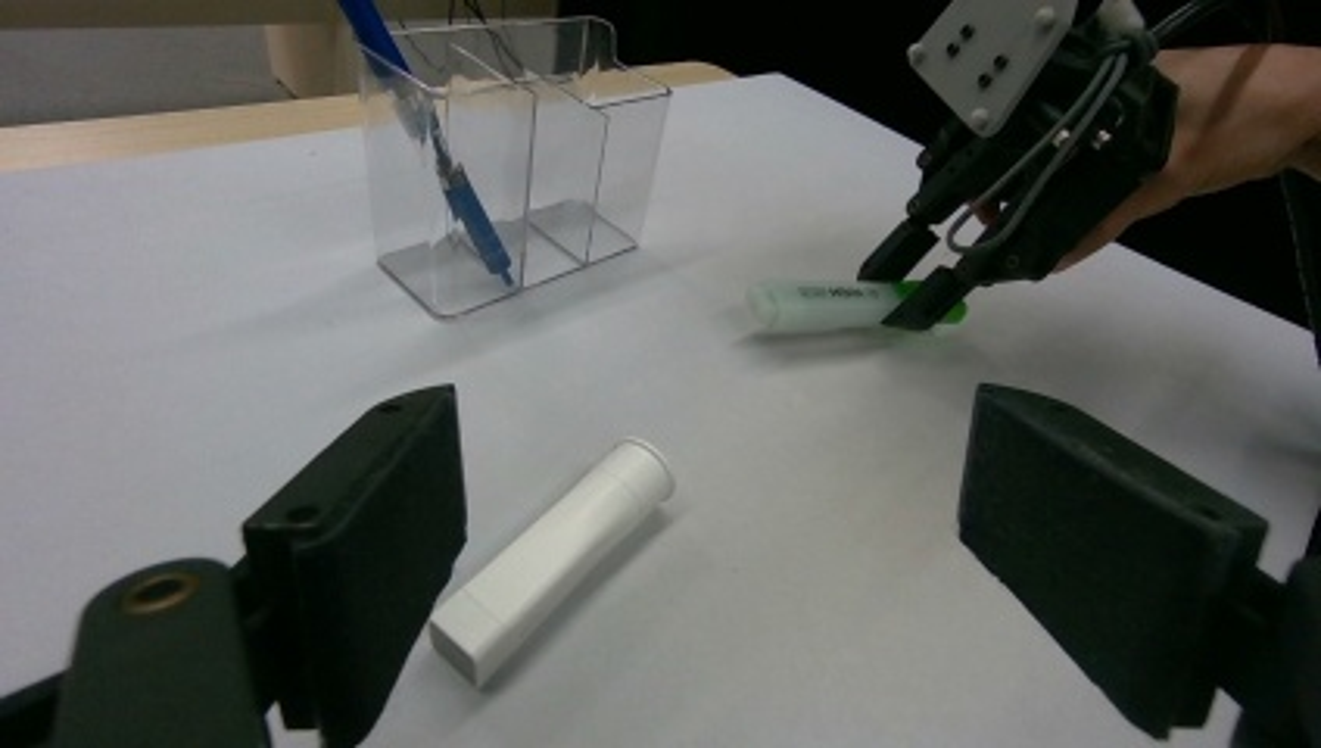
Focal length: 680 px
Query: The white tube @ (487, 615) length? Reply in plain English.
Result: Measured along its longest side, the white tube @ (487, 615) is about 3.5 in.
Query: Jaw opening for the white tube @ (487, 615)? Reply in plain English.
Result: The width across the white tube @ (487, 615) works out to 0.8 in.
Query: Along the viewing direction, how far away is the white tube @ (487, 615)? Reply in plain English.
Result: The white tube @ (487, 615) sits 7.2 in from the camera.
